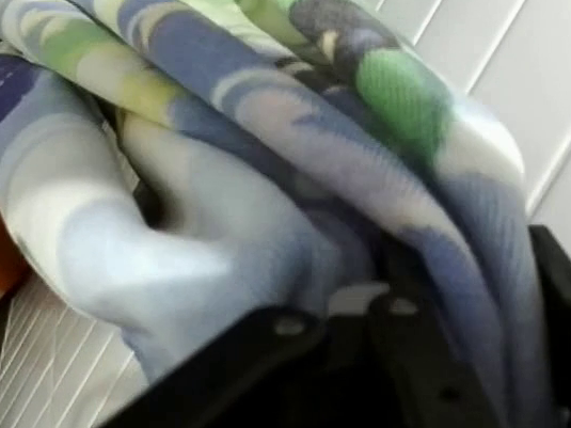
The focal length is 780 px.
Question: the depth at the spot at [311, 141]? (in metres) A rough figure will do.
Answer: ~0.15 meters

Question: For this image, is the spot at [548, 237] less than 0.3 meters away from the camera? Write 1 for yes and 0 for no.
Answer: 1

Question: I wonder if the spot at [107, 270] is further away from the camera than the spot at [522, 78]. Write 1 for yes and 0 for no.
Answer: 0

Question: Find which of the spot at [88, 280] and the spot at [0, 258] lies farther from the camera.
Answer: the spot at [0, 258]

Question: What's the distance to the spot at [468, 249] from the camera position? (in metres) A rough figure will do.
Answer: ~0.14 meters

